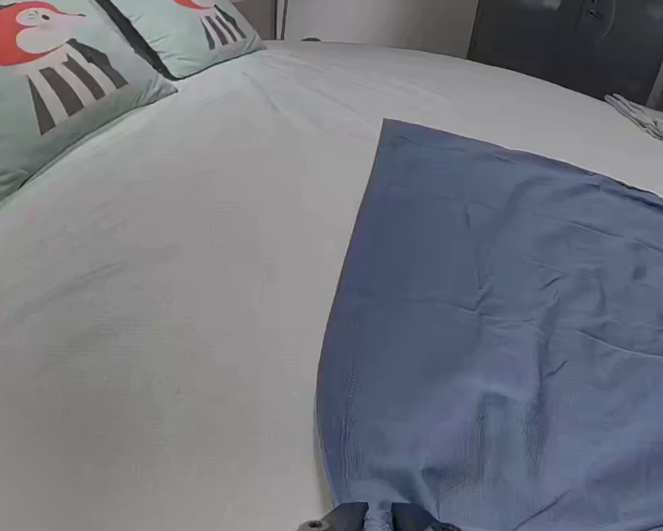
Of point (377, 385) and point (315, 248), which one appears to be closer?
point (377, 385)

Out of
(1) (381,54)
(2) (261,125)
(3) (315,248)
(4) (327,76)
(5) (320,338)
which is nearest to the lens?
(5) (320,338)

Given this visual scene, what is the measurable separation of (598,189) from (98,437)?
53.9 centimetres

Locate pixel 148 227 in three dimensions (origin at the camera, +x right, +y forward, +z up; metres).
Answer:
(-0.152, 0.298, 0.037)

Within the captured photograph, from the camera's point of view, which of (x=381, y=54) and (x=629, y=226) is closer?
(x=629, y=226)

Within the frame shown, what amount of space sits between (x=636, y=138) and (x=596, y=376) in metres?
0.88

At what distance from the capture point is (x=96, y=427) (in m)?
0.17

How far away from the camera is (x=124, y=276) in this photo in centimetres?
25.2

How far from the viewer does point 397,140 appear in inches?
17.14

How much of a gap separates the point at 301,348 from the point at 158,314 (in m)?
0.10

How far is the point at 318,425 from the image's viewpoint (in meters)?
0.17

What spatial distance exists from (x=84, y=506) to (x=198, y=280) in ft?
0.51

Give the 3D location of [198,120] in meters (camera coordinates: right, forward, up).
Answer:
(-0.188, 0.501, 0.208)

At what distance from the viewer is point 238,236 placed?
11.08 inches

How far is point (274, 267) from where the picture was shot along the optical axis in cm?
25.5

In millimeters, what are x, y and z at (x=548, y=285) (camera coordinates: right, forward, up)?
(158, 247, -9)

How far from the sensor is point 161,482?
0.476 ft

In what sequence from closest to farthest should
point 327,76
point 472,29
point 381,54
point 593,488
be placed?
point 593,488 < point 327,76 < point 381,54 < point 472,29

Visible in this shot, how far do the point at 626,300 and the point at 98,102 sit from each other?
2.288 ft

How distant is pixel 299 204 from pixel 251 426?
0.637 feet

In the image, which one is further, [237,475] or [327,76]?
[327,76]

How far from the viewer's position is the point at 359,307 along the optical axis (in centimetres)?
22.7

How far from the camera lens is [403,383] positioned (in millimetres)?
184
